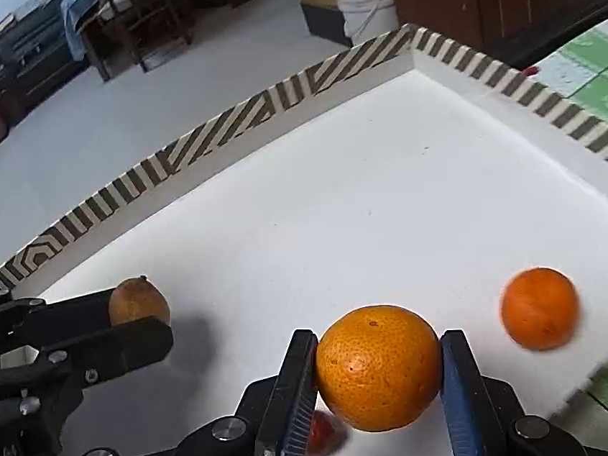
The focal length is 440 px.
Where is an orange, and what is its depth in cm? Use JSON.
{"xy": [380, 358], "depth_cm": 10.5}
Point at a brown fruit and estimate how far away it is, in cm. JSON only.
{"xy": [136, 300], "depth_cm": 15.9}
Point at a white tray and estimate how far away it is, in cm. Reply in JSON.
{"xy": [408, 170], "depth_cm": 23.6}
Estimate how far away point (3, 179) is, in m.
2.357
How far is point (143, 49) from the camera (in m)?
2.839
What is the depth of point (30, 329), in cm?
13.8
